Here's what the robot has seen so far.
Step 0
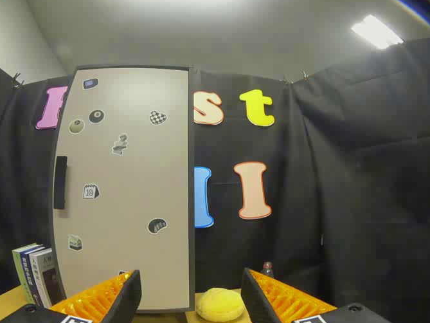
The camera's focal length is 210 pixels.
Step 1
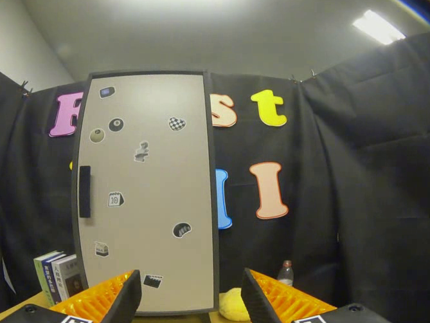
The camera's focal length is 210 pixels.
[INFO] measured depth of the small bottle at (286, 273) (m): 0.682
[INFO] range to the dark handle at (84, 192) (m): 0.442
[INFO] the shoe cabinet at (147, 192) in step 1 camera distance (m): 0.502
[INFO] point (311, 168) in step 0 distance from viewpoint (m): 1.036
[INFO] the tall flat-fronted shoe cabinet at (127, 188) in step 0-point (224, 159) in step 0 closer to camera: tall flat-fronted shoe cabinet at (127, 188) in step 0
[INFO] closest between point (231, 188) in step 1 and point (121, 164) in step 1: point (121, 164) in step 1
